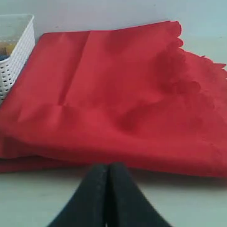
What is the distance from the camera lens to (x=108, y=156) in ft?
1.136

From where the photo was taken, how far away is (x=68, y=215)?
0.265 feet

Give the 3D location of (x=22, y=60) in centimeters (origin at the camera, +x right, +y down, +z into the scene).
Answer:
(-15.1, -8.8, 50.4)

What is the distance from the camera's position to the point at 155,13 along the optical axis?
64.5cm

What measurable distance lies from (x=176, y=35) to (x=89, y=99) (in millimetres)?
271

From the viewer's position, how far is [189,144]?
35.4 cm

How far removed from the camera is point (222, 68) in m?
0.563

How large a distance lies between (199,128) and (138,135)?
0.245 feet

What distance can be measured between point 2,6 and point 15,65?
24.1cm

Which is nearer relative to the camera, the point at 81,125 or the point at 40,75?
the point at 81,125

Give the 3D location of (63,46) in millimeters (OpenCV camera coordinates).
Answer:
(-101, -134, 608)

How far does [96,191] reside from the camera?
0.308 feet

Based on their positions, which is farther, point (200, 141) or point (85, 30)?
point (85, 30)

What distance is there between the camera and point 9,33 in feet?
1.988

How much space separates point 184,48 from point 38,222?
465 millimetres

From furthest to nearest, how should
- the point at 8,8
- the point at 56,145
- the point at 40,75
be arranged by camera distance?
the point at 8,8 > the point at 40,75 > the point at 56,145

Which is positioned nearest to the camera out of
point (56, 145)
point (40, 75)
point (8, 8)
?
point (56, 145)

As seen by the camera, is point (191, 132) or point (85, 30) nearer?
point (191, 132)

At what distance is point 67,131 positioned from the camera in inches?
14.59

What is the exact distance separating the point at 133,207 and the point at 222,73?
1.656ft

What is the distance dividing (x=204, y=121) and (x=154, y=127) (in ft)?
0.204

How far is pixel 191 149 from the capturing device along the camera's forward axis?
0.347 m

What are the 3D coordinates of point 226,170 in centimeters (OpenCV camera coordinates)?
(11.9, 5.9, 33.2)
